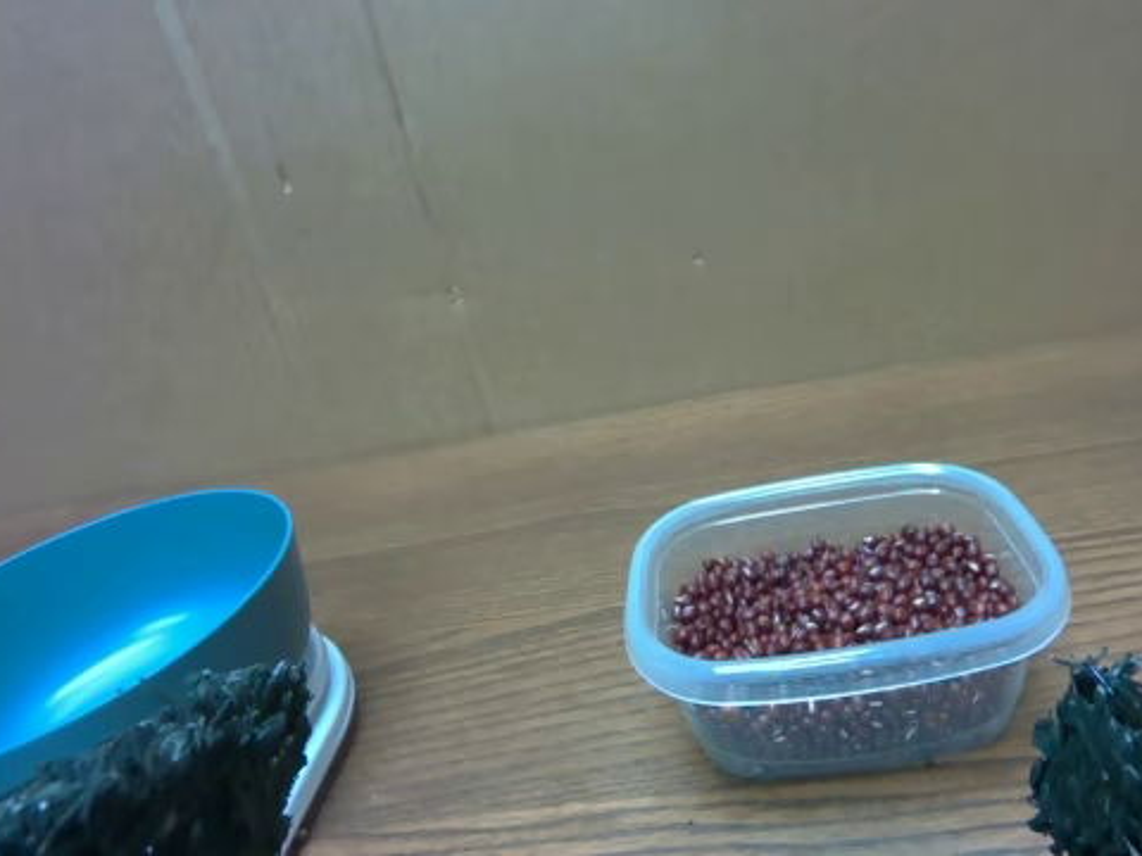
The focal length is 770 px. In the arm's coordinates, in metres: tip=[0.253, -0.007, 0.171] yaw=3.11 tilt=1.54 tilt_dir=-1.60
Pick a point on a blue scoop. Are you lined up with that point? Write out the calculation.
Blue scoop: pixel (155, 595)
Spot straight below the gripper: below the picture
Gap right in the picture ≈ -0.292 m
Gap up in the picture ≈ 0.233 m
Picture right, in the arm's axes = (cos(yaw), sin(yaw)) = (cos(3.11), sin(3.11)) = (-1.000, 0.032)
Picture up, in the arm's axes = (-sin(yaw), cos(yaw)) = (-0.032, -1.000)
Move = gap right · picture right + gap up · picture up = -0.292 · (-1.000, 0.032) + 0.233 · (-0.032, -1.000) = (0.285, -0.242) m
New position = tip + move = (0.253, -0.007) + (0.285, -0.242) = (0.538, -0.249) m
Distance to move = √(0.285² + (-0.242)²) = 0.374 m
Lined up (within 0.02 m)? 0.374 ≥ 0.02, so no
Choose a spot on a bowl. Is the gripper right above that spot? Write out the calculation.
Bowl: pixel (874, 705)
Spot straight below the gripper: below the picture
Gap right in the picture ≈ 0.041 m
Gap up in the picture ≈ 0.123 m
Picture right, in the arm's axes = (cos(yaw), sin(yaw)) = (cos(3.11), sin(3.11)) = (-1.000, 0.032)
Picture up, in the arm's axes = (-sin(yaw), cos(yaw)) = (-0.032, -1.000)
Move = gap right · picture right + gap up · picture up = 0.041 · (-1.000, 0.032) + 0.123 · (-0.032, -1.000) = (-0.045, -0.122) m
New position = tip + move = (0.253, -0.007) + (-0.045, -0.122) = (0.208, -0.129) m
Distance to move = √((-0.045)² + (-0.122)²) = 0.130 m
Lined up (within 0.02 m)? 0.130 ≥ 0.02, so no
